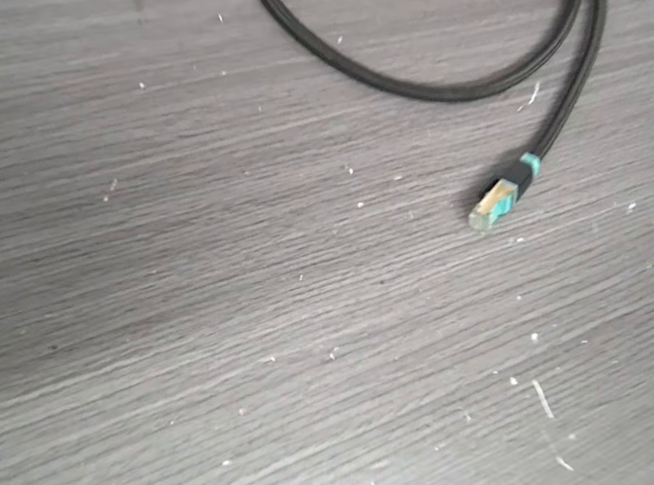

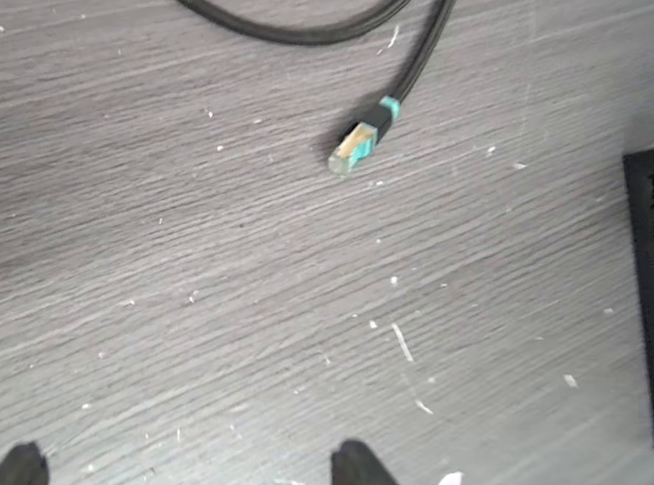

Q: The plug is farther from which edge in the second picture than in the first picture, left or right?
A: right
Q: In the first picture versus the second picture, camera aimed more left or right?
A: left
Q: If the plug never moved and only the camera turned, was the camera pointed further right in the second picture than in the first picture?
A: yes
